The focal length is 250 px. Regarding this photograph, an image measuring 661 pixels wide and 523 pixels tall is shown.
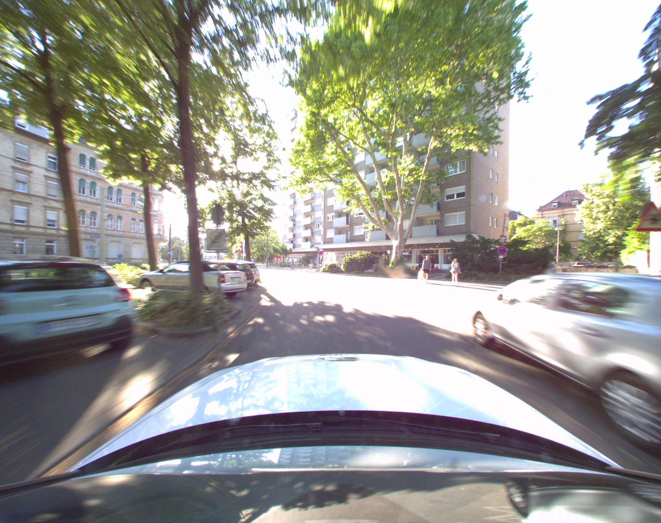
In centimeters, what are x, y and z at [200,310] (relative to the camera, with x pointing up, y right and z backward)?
(-106, -289, -529)

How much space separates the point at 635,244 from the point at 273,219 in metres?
42.7

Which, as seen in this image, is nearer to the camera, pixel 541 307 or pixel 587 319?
pixel 587 319

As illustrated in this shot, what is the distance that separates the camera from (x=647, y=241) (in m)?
28.3

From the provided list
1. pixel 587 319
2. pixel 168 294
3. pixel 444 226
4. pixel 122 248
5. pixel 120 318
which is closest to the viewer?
pixel 587 319

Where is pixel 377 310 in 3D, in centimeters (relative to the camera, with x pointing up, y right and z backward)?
(-153, 129, -758)

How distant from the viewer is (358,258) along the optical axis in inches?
1069

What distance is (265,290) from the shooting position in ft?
40.8

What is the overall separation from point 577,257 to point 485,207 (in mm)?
42318

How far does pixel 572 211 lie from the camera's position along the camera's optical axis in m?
58.9

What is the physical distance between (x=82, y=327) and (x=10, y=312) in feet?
2.14

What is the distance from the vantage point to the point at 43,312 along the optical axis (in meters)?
3.03

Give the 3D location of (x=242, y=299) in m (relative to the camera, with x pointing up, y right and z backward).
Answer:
(-1.49, -3.56, -9.50)

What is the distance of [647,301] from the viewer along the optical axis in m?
2.18

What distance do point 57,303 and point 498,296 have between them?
248 inches

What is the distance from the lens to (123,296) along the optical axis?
386cm

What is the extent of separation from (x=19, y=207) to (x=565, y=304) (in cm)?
4632

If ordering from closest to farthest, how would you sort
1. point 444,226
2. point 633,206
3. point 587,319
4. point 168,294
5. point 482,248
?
point 587,319
point 168,294
point 482,248
point 444,226
point 633,206

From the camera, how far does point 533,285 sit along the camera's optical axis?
11.8 feet

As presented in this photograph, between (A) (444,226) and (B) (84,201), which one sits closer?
(A) (444,226)

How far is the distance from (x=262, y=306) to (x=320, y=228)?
154ft

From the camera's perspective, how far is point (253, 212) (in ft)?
60.5

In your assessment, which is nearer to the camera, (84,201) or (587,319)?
(587,319)
